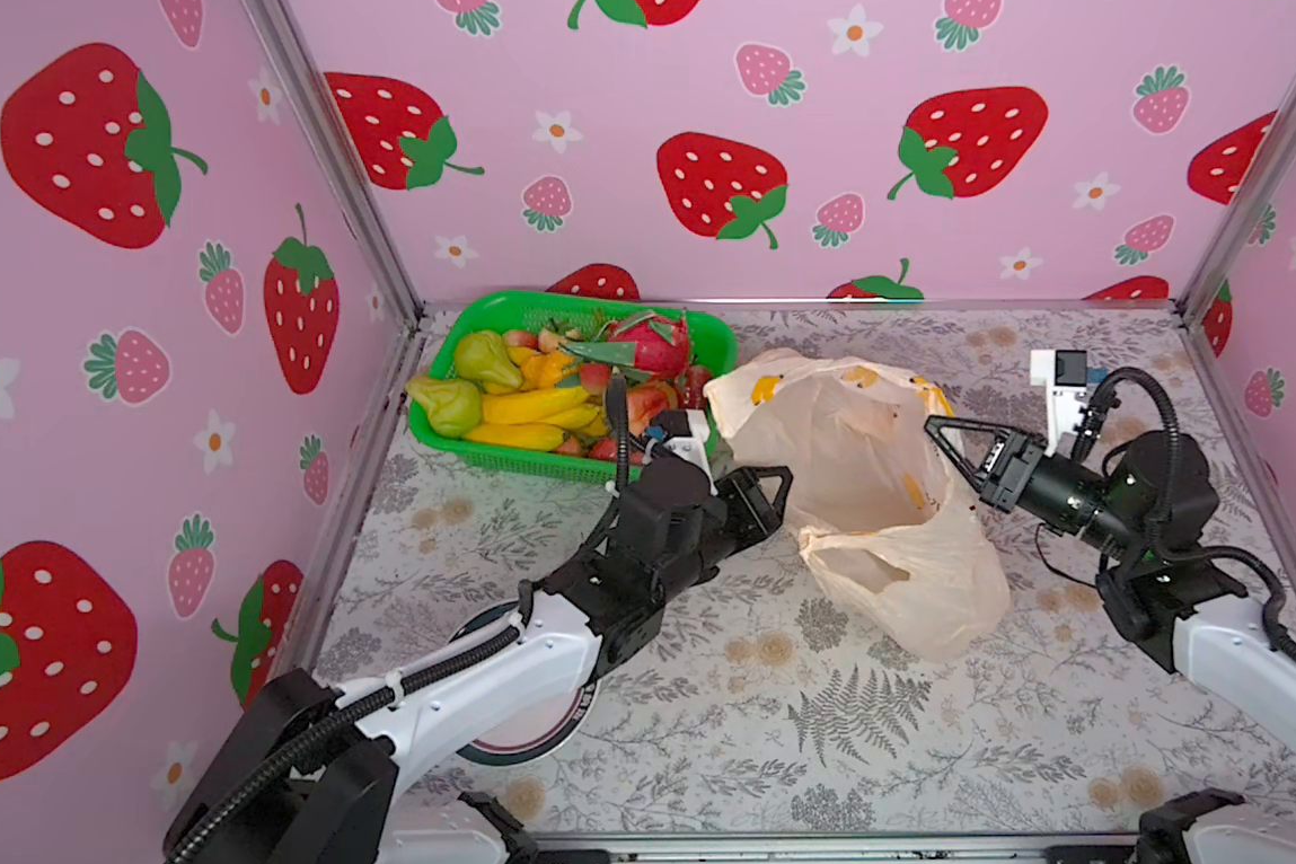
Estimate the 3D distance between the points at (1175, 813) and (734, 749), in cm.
40.4
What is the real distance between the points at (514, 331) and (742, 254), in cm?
33.8
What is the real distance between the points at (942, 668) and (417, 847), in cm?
55.1
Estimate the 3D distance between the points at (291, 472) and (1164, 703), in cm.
102.1
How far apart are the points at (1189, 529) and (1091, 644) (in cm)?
34.7
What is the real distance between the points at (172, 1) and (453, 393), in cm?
46.7
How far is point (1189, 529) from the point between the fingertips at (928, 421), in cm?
22.7
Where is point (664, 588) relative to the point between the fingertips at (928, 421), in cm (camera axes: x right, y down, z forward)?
-23.0, 13.1, -8.4
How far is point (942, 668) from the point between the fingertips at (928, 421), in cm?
31.3
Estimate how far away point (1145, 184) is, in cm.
112.4
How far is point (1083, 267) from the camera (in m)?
1.24
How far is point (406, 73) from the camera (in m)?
0.98
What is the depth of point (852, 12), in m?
0.94
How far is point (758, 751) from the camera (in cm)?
83.9
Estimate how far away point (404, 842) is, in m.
0.52
